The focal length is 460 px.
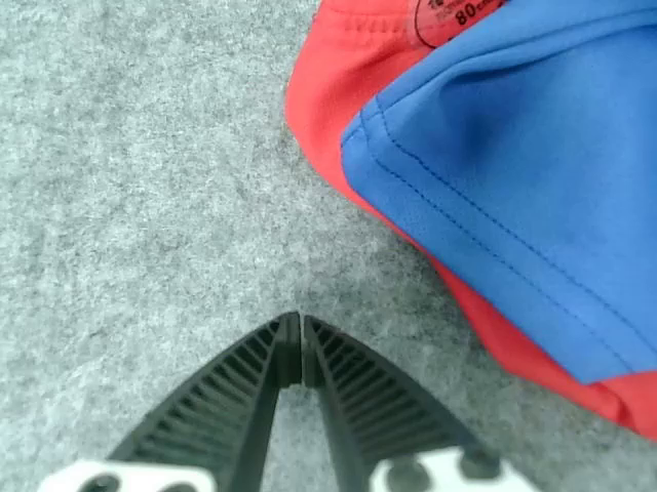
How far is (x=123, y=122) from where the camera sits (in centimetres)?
16.4

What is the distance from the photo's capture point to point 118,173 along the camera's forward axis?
6.29 inches

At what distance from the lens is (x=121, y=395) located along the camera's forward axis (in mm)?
145

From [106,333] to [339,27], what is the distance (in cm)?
11.9

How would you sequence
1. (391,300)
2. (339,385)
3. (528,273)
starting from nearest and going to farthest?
(339,385) → (528,273) → (391,300)

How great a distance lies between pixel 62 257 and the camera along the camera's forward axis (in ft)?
0.504

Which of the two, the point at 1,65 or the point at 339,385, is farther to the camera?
the point at 1,65

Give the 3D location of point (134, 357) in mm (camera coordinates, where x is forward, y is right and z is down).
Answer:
(147, -61, 35)

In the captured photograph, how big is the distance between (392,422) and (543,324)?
0.059m

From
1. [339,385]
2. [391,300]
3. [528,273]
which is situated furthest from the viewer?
[391,300]

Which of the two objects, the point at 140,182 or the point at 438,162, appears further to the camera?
the point at 140,182

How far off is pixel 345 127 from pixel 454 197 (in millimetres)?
37

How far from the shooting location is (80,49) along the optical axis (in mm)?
169

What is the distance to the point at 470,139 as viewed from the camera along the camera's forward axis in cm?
12.1

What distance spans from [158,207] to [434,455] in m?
0.120

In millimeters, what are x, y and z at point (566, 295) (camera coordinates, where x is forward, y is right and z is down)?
(120, 62, 13)

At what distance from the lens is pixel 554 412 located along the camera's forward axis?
5.76 inches

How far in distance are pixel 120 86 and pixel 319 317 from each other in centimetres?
10.9

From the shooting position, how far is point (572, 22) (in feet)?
0.354

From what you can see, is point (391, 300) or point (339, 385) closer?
point (339, 385)

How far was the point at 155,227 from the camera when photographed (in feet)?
0.513

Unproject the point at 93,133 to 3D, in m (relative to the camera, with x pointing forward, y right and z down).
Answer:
(0.162, -0.081, -0.039)

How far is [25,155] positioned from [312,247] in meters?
0.104
